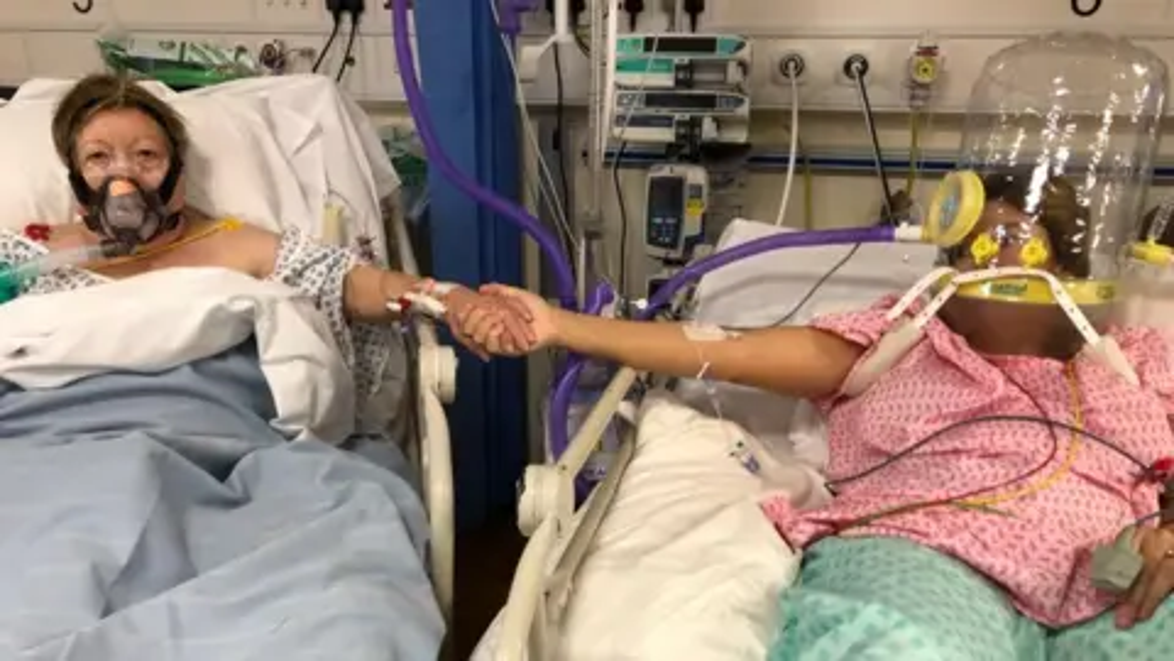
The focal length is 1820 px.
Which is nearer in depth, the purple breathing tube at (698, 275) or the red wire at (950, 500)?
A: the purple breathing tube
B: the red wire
B
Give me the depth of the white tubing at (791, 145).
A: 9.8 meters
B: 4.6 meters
B
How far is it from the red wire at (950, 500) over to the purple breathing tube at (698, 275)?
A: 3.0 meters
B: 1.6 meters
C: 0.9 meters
C
